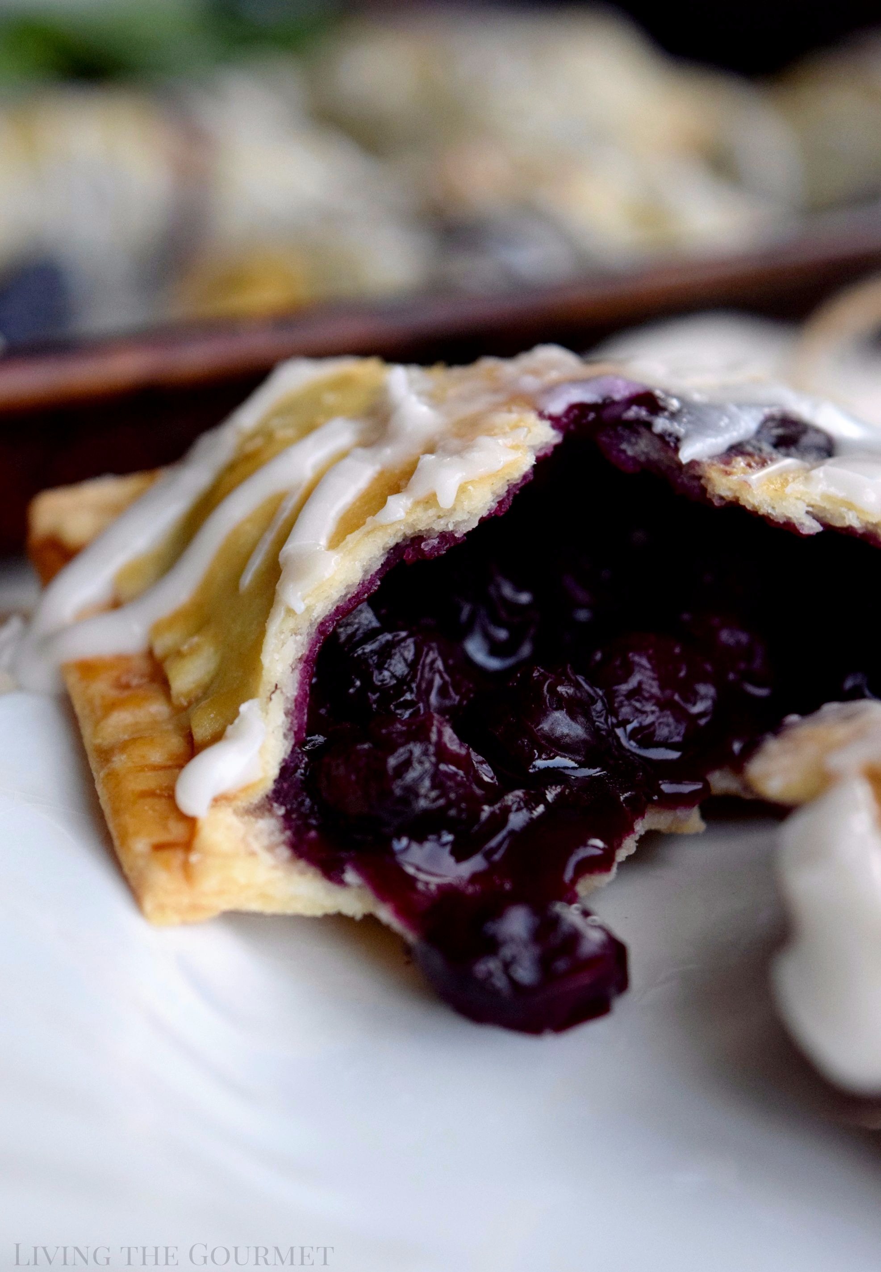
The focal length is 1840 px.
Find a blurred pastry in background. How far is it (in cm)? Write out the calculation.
Pixel: (559, 131)
Edges: (311, 66), (796, 192)
Size in pixels = √((796 - 311)² + (192 - 66)²) = 501 px
True size ≈ 8.5 cm
Depth = focal length · true size / size in pixels = 1840 · 8.5 / 501 = 31.2 cm
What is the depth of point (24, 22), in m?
0.31
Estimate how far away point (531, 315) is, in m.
0.19
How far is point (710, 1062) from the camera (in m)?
0.11
